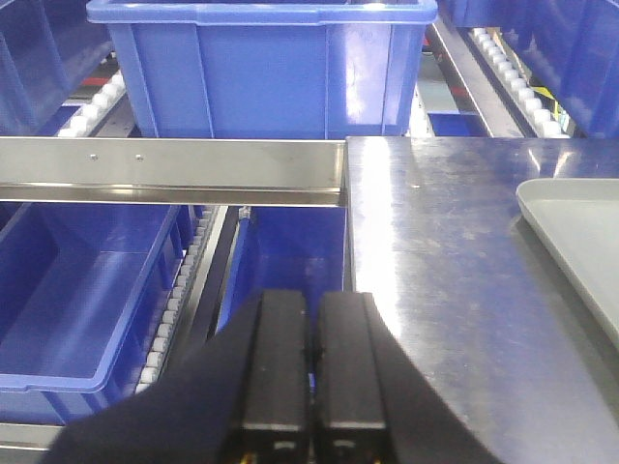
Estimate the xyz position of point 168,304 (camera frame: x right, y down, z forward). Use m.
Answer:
(-0.295, 0.210, 1.067)

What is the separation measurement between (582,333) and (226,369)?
26.8 cm

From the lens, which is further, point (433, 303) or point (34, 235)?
point (34, 235)

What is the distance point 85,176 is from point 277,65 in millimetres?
284

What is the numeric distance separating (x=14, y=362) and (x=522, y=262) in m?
0.942

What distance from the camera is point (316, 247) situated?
1.151 meters

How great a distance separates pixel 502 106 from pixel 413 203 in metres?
0.278

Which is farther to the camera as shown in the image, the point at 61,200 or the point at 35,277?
the point at 35,277

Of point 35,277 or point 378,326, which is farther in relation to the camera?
point 35,277

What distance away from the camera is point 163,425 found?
0.065 meters

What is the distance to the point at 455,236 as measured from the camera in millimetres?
365

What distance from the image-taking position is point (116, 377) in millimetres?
802

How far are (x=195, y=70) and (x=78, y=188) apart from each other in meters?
0.232

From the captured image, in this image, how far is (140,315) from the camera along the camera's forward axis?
906 mm

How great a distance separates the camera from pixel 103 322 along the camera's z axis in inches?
39.45

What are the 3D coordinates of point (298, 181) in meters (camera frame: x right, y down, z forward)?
(-0.004, -0.035, 0.590)

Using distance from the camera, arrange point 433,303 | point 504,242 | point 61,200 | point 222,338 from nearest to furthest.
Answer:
point 222,338, point 433,303, point 504,242, point 61,200

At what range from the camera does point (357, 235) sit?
0.368m

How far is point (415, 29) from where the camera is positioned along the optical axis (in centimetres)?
47.5

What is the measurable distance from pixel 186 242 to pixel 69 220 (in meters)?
0.271

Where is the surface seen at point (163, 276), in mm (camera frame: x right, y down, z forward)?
(-297, 146, 1037)

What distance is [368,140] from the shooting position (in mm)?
525

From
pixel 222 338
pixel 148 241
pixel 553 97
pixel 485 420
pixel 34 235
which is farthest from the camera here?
pixel 148 241
